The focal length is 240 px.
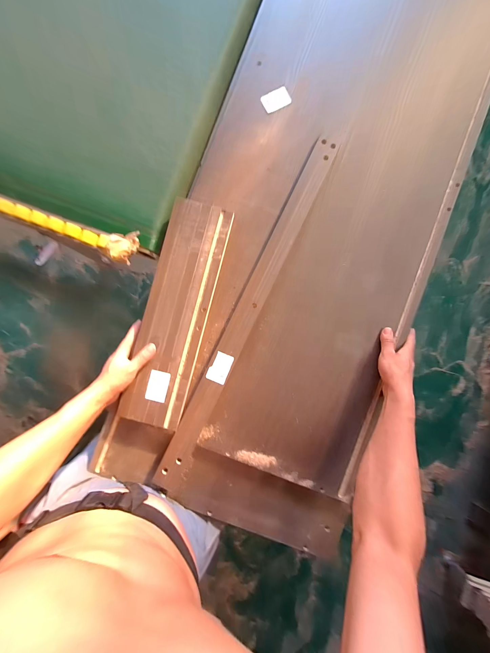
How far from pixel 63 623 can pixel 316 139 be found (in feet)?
2.557

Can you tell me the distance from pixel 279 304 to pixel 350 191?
304mm

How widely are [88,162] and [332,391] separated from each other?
32.30 inches

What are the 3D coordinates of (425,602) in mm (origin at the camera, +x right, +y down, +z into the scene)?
(1121, 1714, 1477)

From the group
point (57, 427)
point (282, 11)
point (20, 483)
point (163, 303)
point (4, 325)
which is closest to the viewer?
point (20, 483)

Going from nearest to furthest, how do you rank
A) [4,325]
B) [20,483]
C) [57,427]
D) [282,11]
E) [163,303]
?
1. [20,483]
2. [57,427]
3. [163,303]
4. [282,11]
5. [4,325]

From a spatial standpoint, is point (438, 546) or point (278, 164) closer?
point (278, 164)

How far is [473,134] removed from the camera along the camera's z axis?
54.0 cm

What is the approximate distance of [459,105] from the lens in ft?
1.807

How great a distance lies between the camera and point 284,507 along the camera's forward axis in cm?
54.2

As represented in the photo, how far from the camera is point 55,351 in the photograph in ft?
4.879

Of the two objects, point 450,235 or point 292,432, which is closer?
point 292,432

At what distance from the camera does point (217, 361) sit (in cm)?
50.3

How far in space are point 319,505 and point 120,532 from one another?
414 mm

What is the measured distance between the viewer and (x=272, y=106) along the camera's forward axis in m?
0.543

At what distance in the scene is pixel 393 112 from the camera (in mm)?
545

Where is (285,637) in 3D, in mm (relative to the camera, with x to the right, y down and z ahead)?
(229, 1749, 1335)

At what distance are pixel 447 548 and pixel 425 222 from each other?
193.3 cm

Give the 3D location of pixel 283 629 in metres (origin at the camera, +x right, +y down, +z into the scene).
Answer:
(0.219, 1.716, 1.345)

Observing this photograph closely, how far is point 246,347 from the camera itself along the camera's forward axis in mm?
515

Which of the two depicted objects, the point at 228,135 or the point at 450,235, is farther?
the point at 450,235

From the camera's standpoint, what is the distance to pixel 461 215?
1.483m

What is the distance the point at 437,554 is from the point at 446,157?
2049mm
